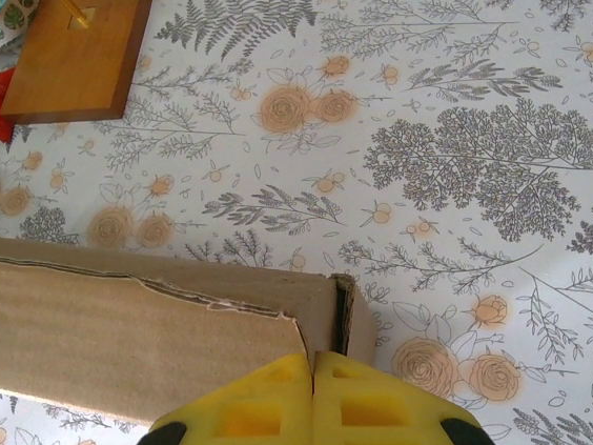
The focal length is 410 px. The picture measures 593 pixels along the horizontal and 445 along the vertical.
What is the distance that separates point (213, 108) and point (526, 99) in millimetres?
245

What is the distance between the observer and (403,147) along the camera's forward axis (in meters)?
0.30

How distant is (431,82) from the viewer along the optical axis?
0.31 m

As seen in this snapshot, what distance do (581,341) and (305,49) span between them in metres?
0.29

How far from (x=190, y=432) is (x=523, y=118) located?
306 millimetres

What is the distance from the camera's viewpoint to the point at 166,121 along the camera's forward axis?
0.36 metres

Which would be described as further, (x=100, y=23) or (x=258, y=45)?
(x=100, y=23)

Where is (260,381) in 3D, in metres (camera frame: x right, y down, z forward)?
(-0.007, 0.030, 0.077)

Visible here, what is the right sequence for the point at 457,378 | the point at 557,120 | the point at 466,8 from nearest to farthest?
the point at 457,378 < the point at 557,120 < the point at 466,8

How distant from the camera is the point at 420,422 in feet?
0.21

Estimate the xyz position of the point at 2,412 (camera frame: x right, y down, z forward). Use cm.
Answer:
(-21.8, 14.1, 30.8)

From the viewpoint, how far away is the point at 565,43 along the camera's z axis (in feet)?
0.98

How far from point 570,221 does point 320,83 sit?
0.21 m

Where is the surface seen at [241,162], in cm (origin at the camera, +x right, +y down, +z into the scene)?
(-4.4, -4.8, 32.8)

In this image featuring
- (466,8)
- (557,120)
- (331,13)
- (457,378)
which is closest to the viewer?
(457,378)

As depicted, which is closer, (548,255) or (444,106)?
(548,255)

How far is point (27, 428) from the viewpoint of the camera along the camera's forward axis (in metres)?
0.30

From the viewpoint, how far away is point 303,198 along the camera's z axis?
30.7cm

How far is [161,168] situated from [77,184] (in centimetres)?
8.0

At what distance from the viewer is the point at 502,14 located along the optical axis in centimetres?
31.7

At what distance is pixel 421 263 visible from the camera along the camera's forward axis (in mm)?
273

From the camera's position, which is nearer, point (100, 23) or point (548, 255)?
point (548, 255)

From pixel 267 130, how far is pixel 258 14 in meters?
0.12
